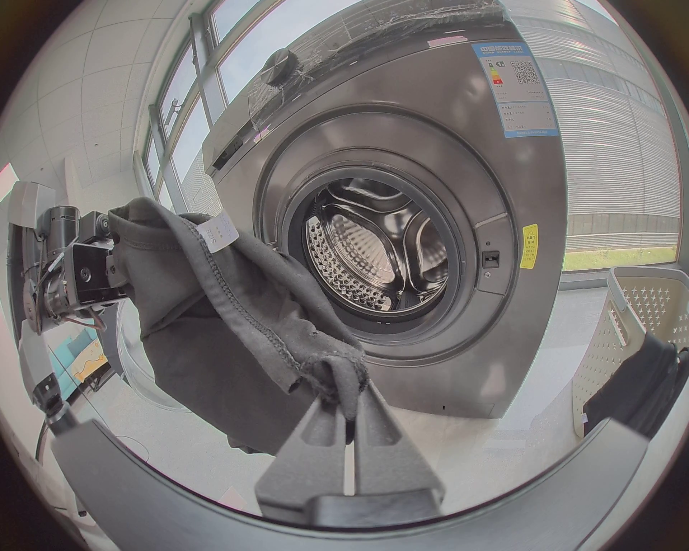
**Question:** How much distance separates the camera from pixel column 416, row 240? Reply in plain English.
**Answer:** Roughly 51.5 centimeters.

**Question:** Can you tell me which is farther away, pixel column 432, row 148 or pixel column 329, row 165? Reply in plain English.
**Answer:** Pixel column 329, row 165 is the farther one.

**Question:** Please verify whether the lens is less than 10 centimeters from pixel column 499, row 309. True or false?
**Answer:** False

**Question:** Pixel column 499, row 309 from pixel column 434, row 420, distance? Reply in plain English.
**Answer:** About 40.8 centimeters apart.

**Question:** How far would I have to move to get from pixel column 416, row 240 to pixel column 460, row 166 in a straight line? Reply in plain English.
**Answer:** 35.8 centimeters or so.

